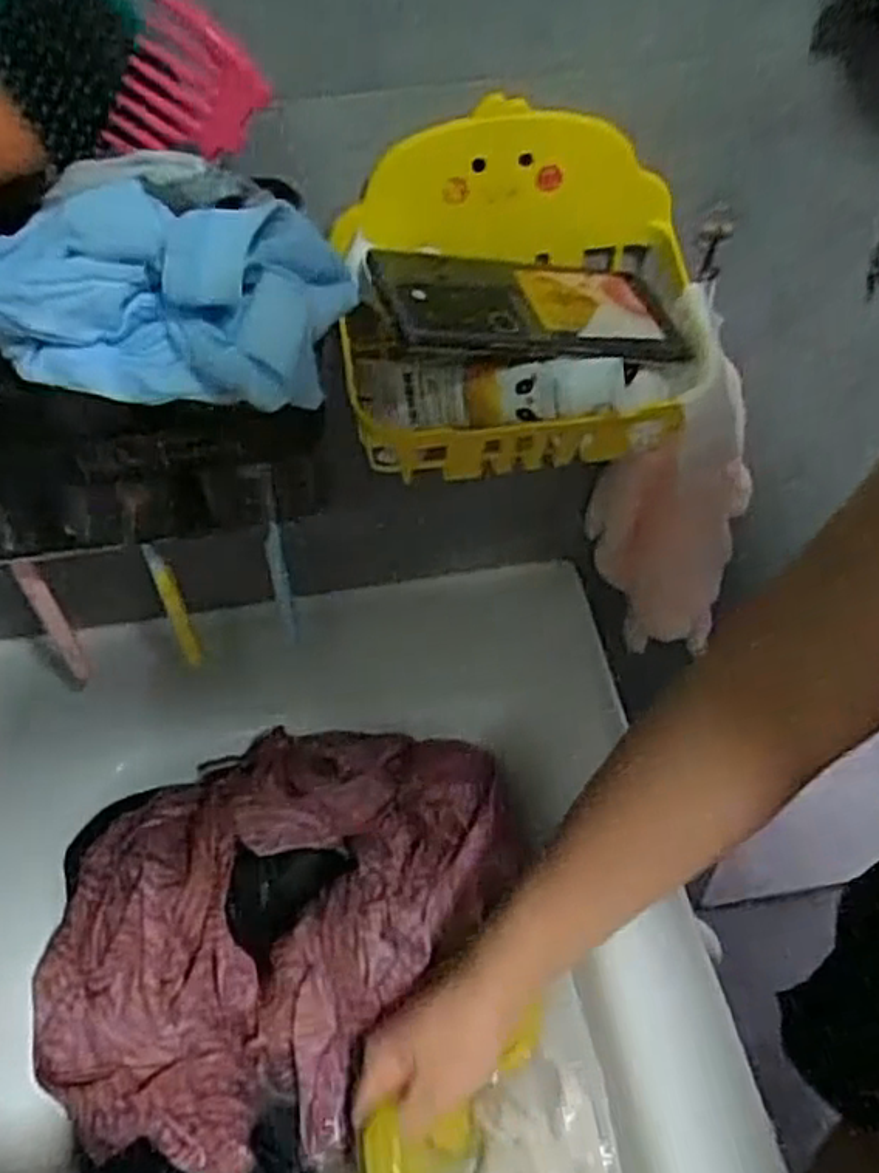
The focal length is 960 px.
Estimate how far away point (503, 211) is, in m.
0.435
